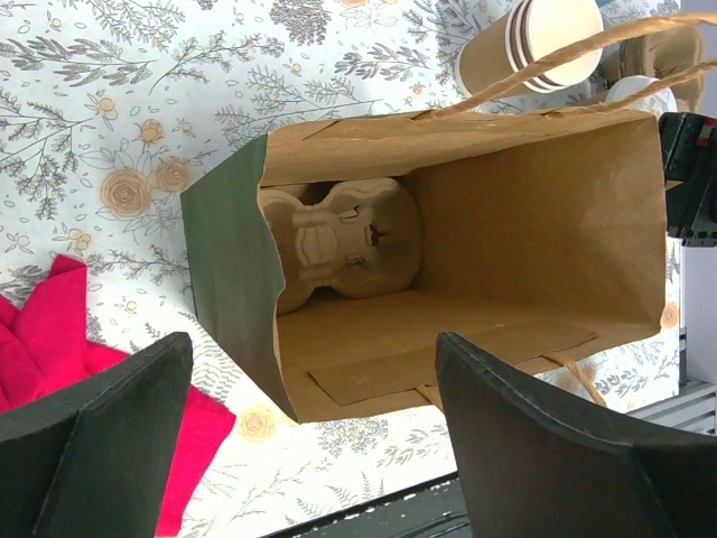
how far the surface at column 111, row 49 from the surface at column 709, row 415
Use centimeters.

roughly 94 centimeters

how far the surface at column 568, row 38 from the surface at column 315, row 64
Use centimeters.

roughly 22 centimeters

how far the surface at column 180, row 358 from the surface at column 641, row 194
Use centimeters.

roughly 25 centimeters

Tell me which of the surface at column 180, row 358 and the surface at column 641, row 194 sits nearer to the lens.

the surface at column 180, row 358

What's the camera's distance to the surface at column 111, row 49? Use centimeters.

roughly 37 centimeters

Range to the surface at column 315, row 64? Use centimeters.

roughly 45 centimeters

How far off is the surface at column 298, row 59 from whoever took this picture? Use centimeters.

roughly 44 centimeters

